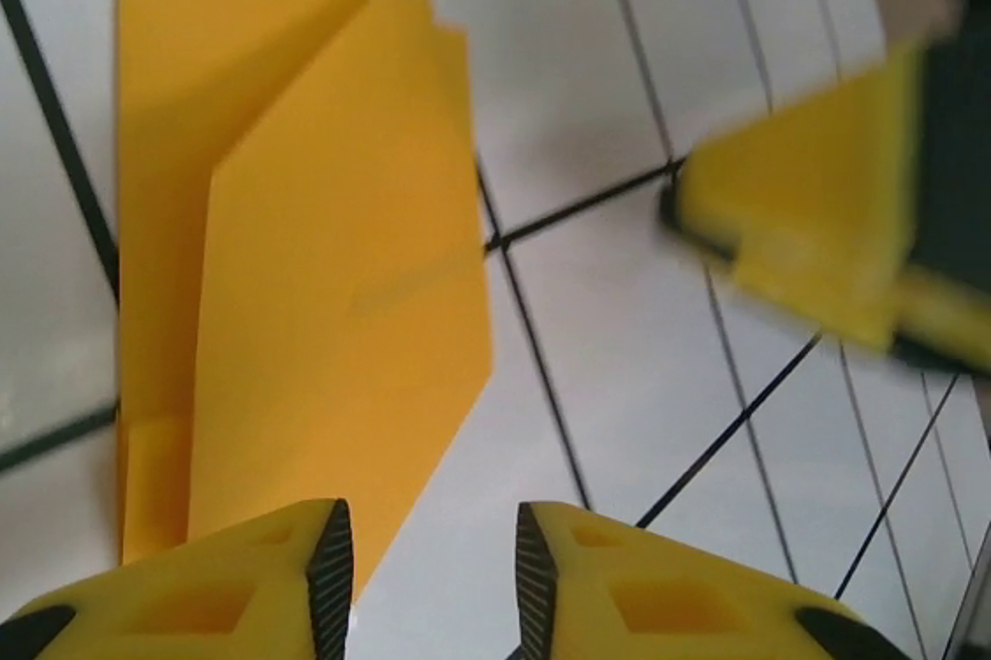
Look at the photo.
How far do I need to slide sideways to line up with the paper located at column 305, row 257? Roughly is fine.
left by 28 mm
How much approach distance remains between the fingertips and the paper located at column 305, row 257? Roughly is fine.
68 mm
